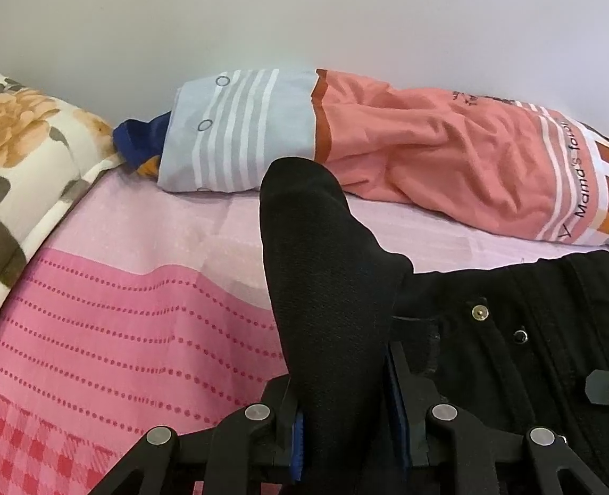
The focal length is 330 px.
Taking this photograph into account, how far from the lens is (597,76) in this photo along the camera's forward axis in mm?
296

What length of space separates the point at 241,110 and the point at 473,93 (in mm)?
308

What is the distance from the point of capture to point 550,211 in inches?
11.59

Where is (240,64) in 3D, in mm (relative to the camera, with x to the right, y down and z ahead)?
(-92, -242, 381)

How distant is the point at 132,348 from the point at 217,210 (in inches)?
5.90

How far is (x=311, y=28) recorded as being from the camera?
343 mm

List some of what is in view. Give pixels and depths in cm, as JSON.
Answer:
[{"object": "pink sheet", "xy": [124, 329], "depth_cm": 20.1}, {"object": "orange pillow", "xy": [453, 170], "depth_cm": 30.1}, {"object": "black pants", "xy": [517, 345], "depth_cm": 13.6}]

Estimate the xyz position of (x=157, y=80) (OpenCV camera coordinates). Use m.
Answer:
(-0.220, -0.240, 0.396)

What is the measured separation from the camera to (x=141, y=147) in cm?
29.8

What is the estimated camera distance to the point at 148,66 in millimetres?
381

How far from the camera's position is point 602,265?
0.468 feet

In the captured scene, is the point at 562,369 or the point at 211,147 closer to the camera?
the point at 562,369

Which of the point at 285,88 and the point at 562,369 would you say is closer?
the point at 562,369

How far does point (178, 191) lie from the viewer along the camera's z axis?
0.30 meters

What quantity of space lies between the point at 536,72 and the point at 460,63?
122 mm

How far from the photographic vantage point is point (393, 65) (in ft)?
1.20

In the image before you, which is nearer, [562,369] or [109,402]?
[562,369]

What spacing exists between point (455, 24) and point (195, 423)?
0.48 m
